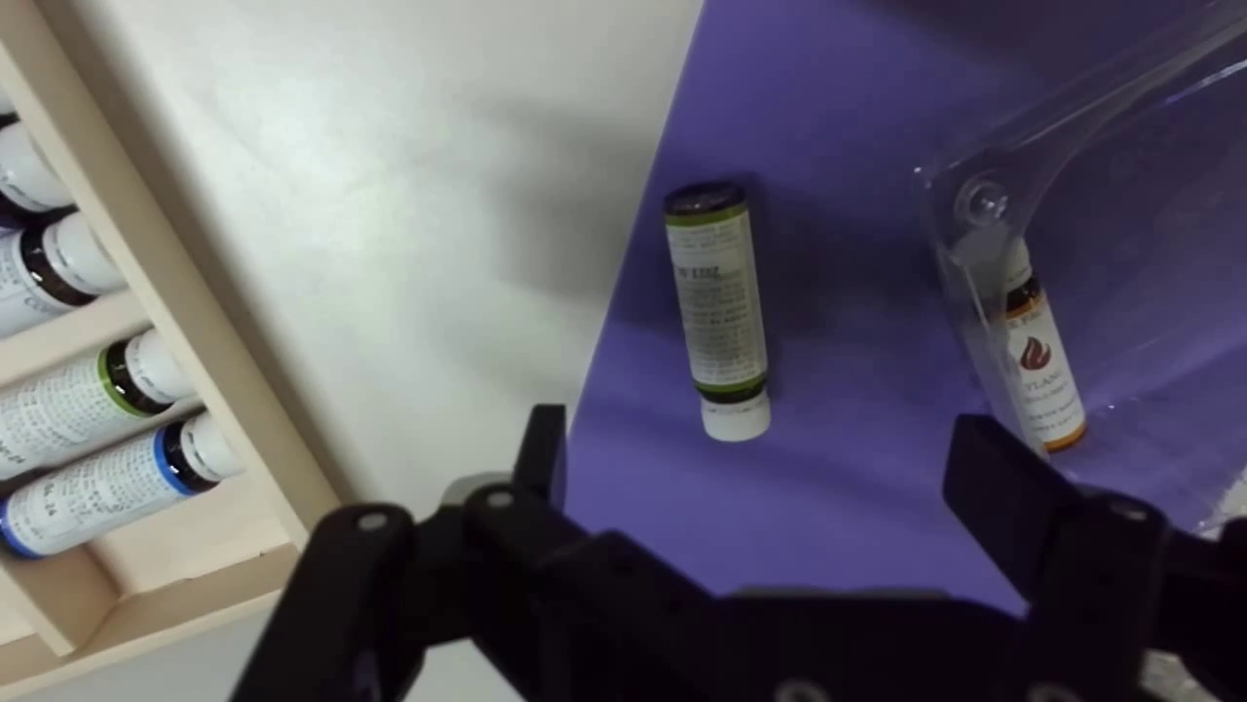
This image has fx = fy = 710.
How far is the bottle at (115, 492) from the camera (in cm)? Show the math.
True size ≈ 2.3 cm
Opposite edges: (99, 453), (128, 522)
Size in the image = sqrt((128 - 99)^2 + (522 - 453)^2) = 75 px
Depth = focal length * true size / size in the image = 710 * 2.3 / 75 = 21.8 cm
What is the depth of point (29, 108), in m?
0.172
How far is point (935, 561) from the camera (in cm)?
28.4
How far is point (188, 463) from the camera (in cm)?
21.3
